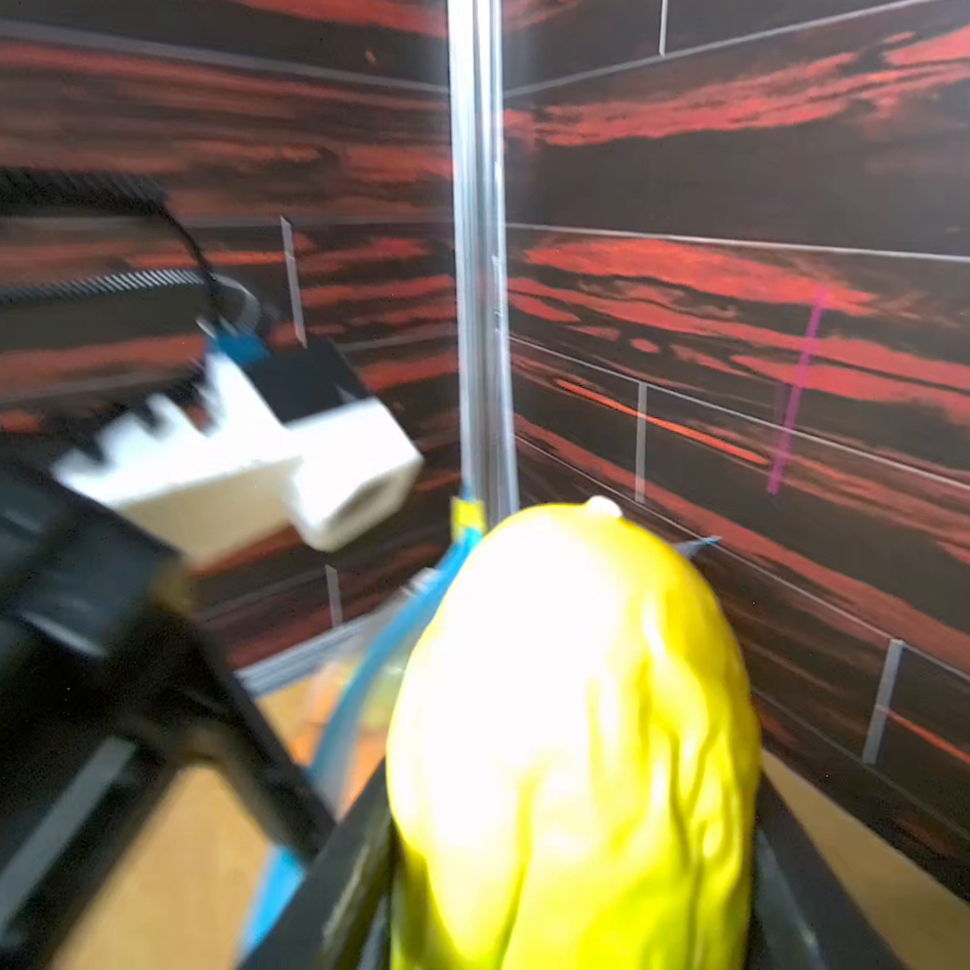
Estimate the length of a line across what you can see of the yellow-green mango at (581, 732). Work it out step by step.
True span ≈ 5.1 cm
Endpoints: (387, 732), (760, 732)
Apparent span = 760 - 387 = 373 px
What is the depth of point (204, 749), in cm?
10.6
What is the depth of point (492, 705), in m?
0.07
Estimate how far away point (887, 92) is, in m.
0.31
